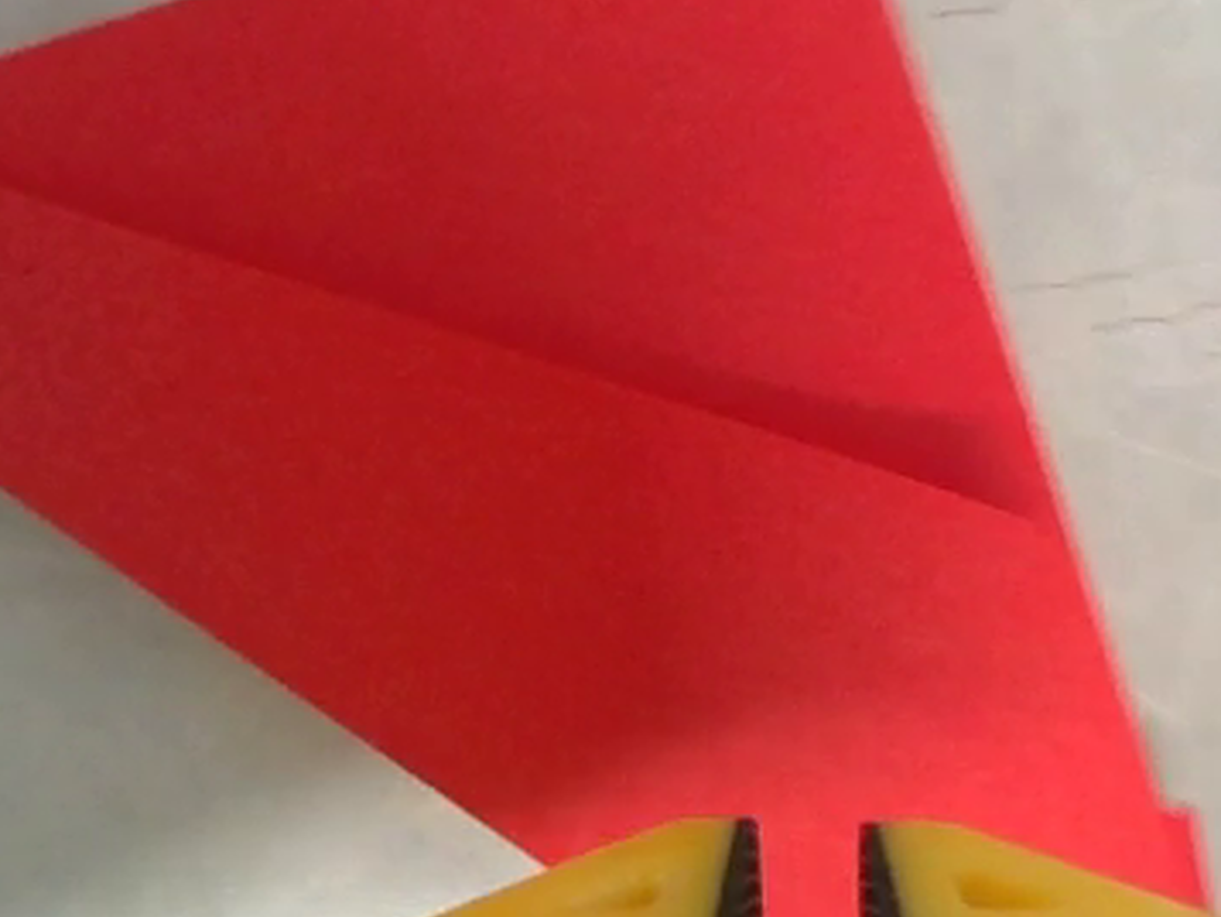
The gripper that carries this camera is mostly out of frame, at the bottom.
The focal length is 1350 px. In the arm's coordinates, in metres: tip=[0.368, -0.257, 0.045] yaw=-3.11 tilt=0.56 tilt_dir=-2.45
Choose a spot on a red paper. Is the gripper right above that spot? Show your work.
Red paper: pixel (470, 292)
Going straight down, the gripper lands at: (682, 767)
Error right in the picture ≈ -0.017 m
Error up in the picture ≈ 0.041 m
Picture right, in the arm's axes = (cos(yaw), sin(yaw)) = (cos(-3.11), sin(-3.11)) = (-1.000, -0.032)
Picture up, in the arm's axes = (-sin(yaw), cos(yaw)) = (0.032, -1.000)
Move = error right × picture right + error up × picture up = -0.017 × (-1.000, -0.032) + 0.041 × (0.032, -1.000) = (0.018, -0.040) m
New position = tip + move = (0.368, -0.257) + (0.018, -0.040) = (0.386, -0.297) m
Distance to move = √(0.018² + (-0.040)²) = 0.044 m
Lined up (within 0.02 m)? 0.044 ≥ 0.02, so no
